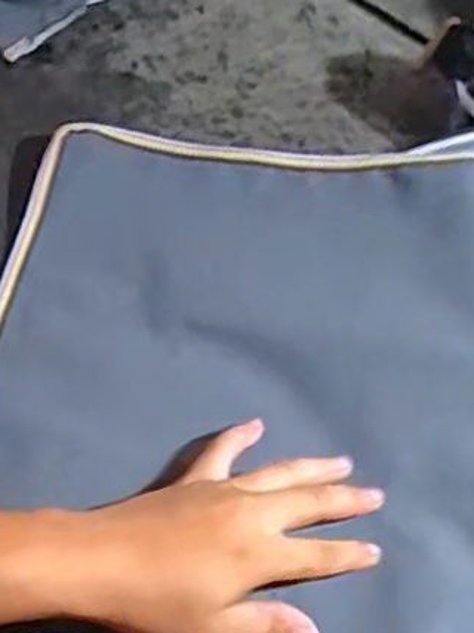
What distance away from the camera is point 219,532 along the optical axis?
0.380 meters

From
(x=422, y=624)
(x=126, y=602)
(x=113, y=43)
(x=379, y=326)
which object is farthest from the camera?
(x=113, y=43)

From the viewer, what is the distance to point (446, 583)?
422mm

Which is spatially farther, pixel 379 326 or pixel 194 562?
pixel 379 326

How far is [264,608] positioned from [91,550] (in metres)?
0.091

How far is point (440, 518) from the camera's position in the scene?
17.51 inches

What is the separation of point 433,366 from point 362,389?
4.1cm

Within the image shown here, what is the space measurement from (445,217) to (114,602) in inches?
12.28

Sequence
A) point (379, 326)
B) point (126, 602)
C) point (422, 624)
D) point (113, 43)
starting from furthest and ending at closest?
point (113, 43), point (379, 326), point (422, 624), point (126, 602)

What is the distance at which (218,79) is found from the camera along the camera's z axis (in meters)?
0.695

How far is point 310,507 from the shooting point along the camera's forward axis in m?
0.420

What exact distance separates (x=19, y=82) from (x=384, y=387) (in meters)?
0.370

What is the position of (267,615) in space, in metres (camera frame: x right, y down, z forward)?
(0.015, 0.147, 0.393)

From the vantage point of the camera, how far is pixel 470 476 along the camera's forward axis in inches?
17.93

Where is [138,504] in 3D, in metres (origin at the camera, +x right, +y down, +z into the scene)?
(-0.049, 0.095, 0.405)

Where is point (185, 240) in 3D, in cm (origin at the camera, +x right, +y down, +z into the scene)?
(-3.4, -4.6, 55.1)

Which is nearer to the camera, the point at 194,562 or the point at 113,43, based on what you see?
the point at 194,562

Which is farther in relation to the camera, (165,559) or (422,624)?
(422,624)

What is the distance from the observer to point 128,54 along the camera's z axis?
0.698 metres

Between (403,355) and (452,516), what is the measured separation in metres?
0.098

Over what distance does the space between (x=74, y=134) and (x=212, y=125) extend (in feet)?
0.369

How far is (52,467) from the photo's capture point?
1.511 ft

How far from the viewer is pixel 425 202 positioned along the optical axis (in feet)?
1.796
